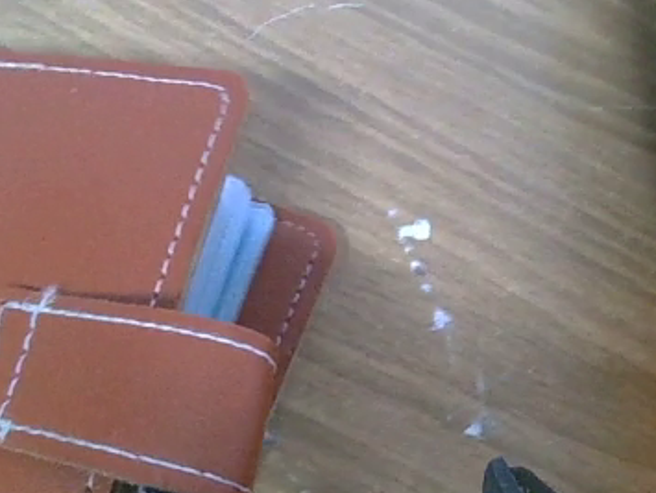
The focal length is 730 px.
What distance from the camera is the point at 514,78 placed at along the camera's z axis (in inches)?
6.15

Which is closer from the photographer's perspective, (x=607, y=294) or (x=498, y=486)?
(x=498, y=486)

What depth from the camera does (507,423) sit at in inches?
5.31

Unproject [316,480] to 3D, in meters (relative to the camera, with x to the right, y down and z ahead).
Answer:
(-0.002, 0.042, 0.129)

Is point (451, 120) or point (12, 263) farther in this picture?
point (451, 120)

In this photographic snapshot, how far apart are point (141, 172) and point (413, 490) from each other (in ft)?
0.241

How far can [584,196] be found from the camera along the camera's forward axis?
0.491 feet

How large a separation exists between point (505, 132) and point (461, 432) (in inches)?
2.48

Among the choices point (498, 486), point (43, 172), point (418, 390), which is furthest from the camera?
point (418, 390)

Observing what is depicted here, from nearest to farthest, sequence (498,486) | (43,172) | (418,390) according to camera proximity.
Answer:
(498,486) < (43,172) < (418,390)

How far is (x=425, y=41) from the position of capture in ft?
0.515

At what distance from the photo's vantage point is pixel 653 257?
0.482 ft

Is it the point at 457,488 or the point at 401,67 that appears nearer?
the point at 457,488

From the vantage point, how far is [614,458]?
135 millimetres

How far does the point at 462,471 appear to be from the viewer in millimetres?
132

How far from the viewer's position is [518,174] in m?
0.150

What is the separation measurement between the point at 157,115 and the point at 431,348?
2.59 inches

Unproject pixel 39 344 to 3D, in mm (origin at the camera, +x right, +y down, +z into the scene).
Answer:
(-39, 13, 98)

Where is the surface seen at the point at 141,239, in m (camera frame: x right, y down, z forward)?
(-0.027, -0.001, 0.104)

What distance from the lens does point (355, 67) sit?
0.154 meters

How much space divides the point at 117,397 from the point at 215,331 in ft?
0.048

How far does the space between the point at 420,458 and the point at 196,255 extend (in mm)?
59

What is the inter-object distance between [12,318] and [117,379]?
0.021 metres
